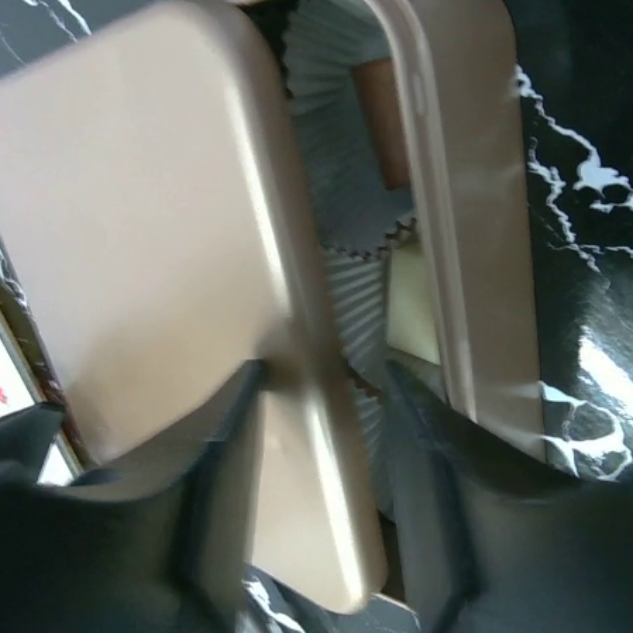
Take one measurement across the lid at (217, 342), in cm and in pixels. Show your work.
Physical span ≈ 18.1 cm
Edge pixels: (91, 38), (326, 606)
Span in pixels = √((326 - 91)² + (606 - 38)²) = 615 px
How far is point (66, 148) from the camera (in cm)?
16.6
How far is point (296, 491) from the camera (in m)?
0.163
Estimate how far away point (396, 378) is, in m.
0.125
